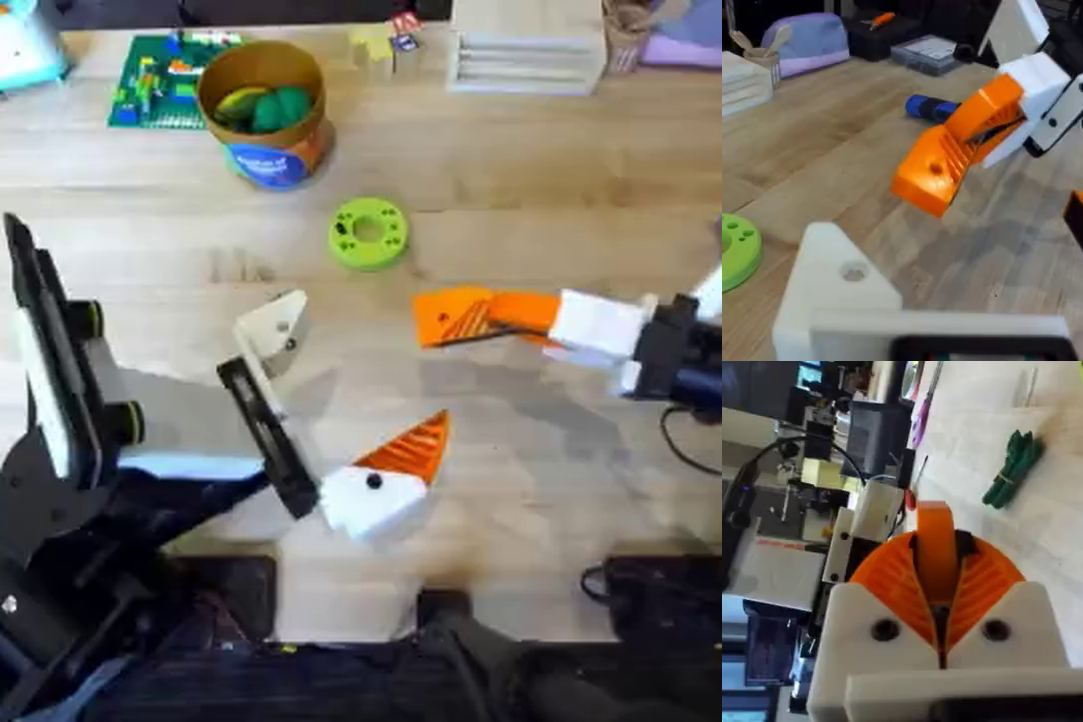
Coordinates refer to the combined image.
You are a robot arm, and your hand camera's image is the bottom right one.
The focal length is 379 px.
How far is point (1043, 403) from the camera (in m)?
0.417
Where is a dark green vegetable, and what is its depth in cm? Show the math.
Pixel: (1013, 467)
Opposite edges: (997, 508), (1032, 432)
Size in pixels = √((1032 - 997)² + (508 - 432)²) = 84 px
Actual size ≈ 9.2 cm
Distance from the camera = focal length × actual size / size in pixels = 379 × 9.2 / 84 = 41.5 cm
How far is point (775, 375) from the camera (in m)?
4.806
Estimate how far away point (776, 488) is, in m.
5.281
